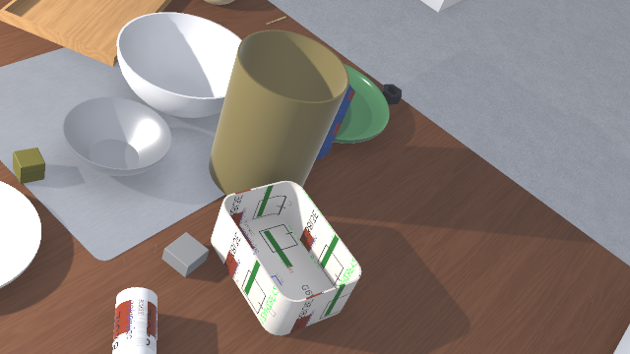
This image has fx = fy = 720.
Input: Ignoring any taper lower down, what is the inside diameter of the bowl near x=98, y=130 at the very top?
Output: Around 12.8 centimeters.
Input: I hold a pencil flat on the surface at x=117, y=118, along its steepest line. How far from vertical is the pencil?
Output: Around 42 deg.
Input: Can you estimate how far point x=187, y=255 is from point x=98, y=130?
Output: Around 22.5 centimeters.
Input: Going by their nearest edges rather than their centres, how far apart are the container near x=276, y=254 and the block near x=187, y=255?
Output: Around 1.8 centimeters.
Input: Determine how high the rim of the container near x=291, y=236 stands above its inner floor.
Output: Around 6.4 centimeters.
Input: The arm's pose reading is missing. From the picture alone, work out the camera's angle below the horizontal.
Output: Around 41 deg.
